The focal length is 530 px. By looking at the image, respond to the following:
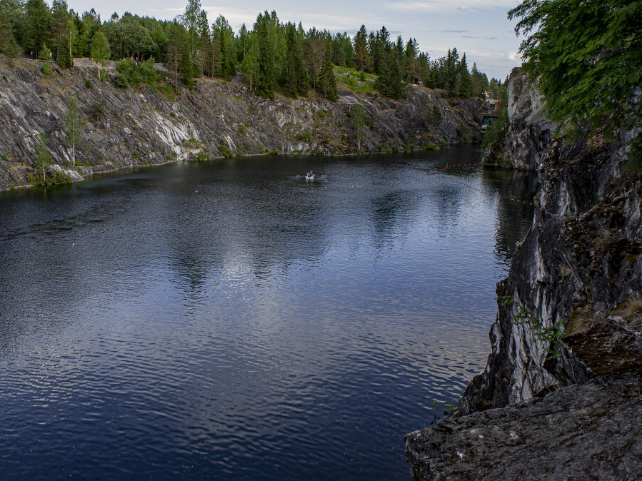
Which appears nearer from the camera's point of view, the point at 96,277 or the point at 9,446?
the point at 9,446

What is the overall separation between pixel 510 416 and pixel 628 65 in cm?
1591

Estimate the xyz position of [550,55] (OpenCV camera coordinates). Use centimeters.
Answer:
(1126, -915, 2721)

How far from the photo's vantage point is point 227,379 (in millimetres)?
38151

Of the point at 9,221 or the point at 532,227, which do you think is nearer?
the point at 532,227

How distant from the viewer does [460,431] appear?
1480 centimetres

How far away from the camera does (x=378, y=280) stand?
5945cm

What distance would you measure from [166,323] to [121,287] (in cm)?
1041

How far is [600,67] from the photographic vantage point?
74.8 feet

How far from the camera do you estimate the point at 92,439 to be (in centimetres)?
3086

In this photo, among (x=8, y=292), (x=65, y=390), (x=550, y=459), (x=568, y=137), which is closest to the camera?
(x=550, y=459)

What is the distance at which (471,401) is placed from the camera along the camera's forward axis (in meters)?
34.7

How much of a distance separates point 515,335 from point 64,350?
109ft

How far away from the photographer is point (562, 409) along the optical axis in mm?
15015

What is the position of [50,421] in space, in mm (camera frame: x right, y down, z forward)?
(-16880, 11299, 32213)

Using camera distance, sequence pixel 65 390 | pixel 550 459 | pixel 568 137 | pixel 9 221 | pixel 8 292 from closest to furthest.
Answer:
pixel 550 459 → pixel 568 137 → pixel 65 390 → pixel 8 292 → pixel 9 221

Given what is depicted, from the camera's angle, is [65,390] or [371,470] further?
[65,390]

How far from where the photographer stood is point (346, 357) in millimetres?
42114

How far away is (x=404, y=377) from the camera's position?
39612 millimetres

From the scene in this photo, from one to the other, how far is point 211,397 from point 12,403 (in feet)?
42.6

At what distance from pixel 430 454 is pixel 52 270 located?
2156 inches

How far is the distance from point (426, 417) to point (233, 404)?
1264cm

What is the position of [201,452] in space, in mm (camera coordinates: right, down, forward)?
(-6883, 12239, 30343)
